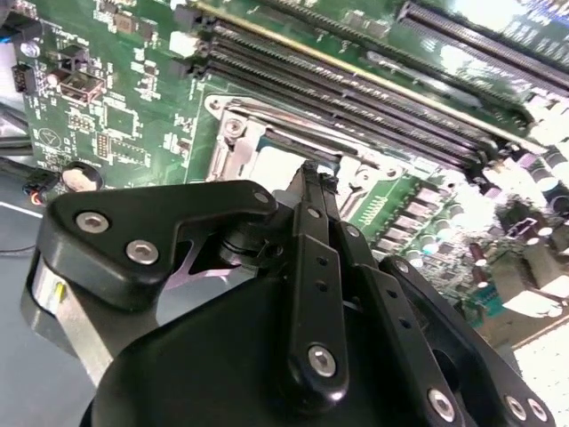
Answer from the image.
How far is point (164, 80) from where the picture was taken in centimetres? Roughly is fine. In this image, the depth of point (164, 80) is roughly 16 cm.
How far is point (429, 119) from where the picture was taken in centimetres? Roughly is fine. In this image, the depth of point (429, 119) is roughly 16 cm.
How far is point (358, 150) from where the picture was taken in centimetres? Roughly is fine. In this image, the depth of point (358, 150) is roughly 17 cm.
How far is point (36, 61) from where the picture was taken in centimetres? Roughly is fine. In this image, the depth of point (36, 61) is roughly 17 cm.
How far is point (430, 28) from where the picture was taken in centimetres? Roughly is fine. In this image, the depth of point (430, 28) is roughly 13 cm.
